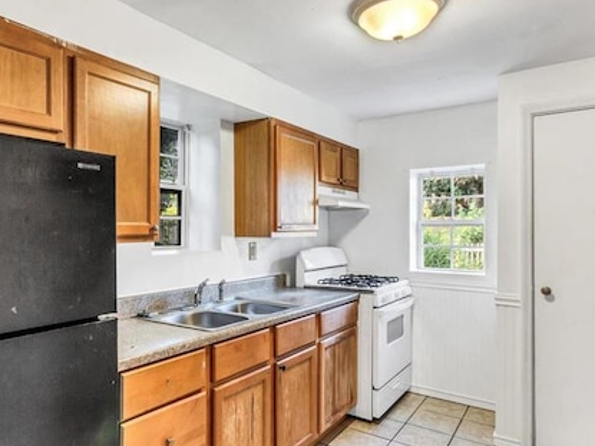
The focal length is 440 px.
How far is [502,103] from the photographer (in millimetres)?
2928

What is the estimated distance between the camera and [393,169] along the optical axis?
12.7ft

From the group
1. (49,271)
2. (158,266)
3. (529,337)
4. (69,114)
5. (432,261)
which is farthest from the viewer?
(432,261)

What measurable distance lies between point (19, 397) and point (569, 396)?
2.92m

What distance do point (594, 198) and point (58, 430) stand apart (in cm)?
290

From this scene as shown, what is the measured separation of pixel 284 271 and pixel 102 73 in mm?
2139

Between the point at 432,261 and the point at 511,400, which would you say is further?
the point at 432,261

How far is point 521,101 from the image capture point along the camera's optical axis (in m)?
2.87

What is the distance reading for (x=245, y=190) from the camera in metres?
2.91

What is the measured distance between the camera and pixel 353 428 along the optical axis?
120 inches

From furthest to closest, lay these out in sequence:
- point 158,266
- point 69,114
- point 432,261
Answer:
1. point 432,261
2. point 158,266
3. point 69,114

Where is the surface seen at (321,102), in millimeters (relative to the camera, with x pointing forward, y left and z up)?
(3418, -175, 931)

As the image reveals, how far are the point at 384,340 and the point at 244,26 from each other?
229 cm

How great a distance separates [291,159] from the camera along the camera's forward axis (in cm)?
301

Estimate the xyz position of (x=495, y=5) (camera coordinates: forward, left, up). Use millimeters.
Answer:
(2001, -847, 945)

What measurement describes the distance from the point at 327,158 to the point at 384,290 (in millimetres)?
1102

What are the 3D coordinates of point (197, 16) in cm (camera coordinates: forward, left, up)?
(197, 47, 95)

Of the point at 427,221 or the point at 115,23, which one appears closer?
the point at 115,23

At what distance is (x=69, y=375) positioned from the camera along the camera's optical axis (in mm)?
1163

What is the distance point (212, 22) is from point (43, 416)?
176 centimetres

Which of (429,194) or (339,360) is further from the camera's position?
(429,194)

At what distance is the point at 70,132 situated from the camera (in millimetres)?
1605

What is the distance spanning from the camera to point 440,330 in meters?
3.64
